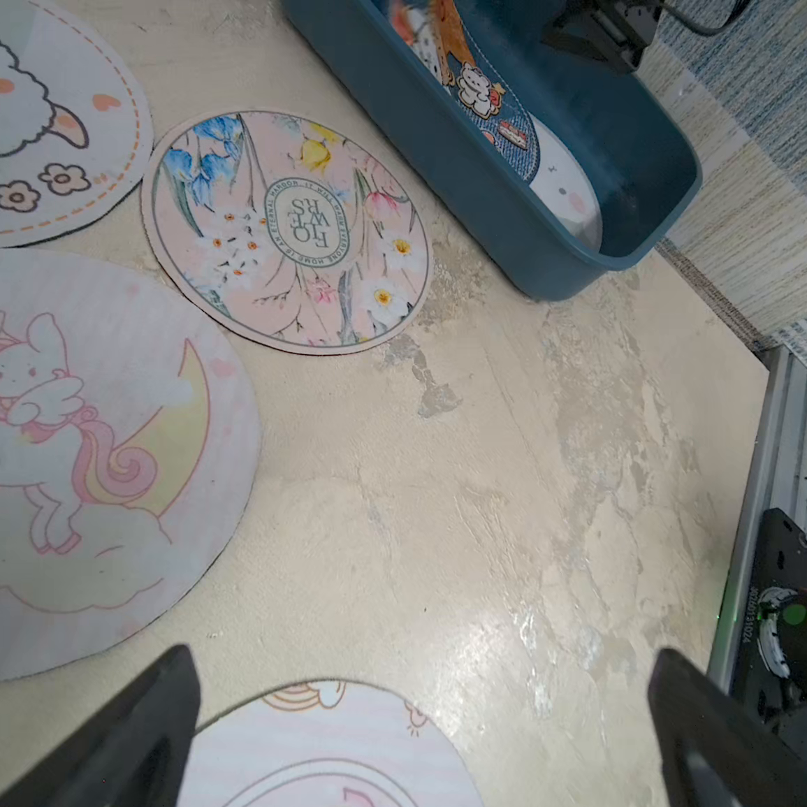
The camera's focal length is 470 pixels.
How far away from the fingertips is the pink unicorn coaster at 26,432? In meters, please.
0.205 meters.
